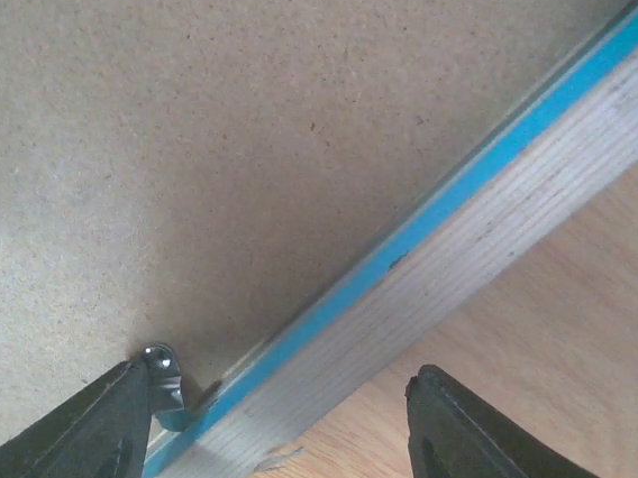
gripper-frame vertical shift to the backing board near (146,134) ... Up by 51 millimeters
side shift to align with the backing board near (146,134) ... Left by 26 millimeters
